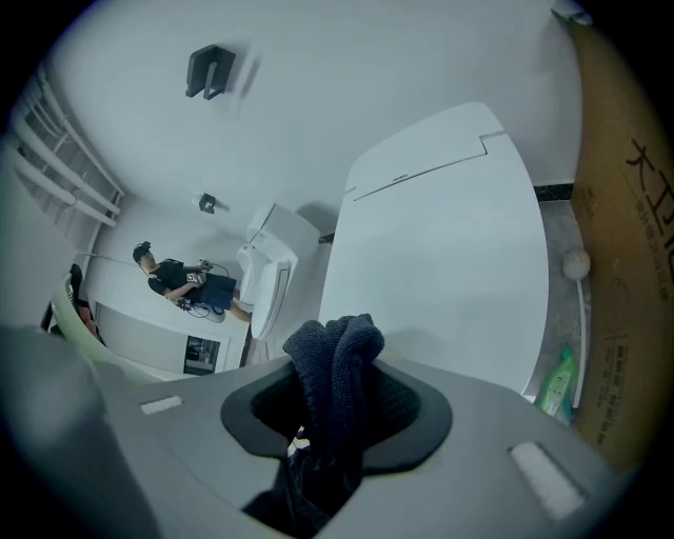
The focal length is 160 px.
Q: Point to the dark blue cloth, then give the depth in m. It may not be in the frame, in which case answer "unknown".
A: [332, 353], 0.085 m
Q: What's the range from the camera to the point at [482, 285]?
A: 0.144 m
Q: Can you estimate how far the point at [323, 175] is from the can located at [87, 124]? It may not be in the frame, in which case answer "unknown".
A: unknown
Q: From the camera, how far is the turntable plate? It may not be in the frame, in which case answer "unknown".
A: unknown
